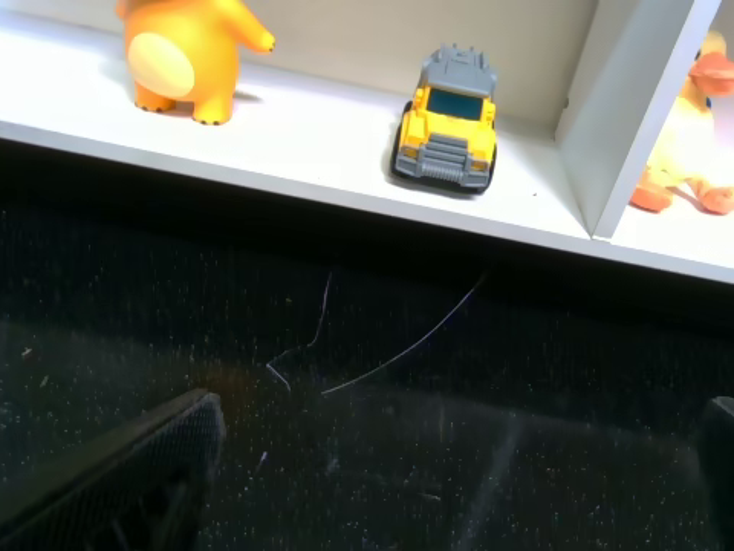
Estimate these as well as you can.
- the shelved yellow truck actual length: 8 centimeters
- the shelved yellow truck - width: 5 centimeters
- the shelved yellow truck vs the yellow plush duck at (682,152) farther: The yellow plush duck
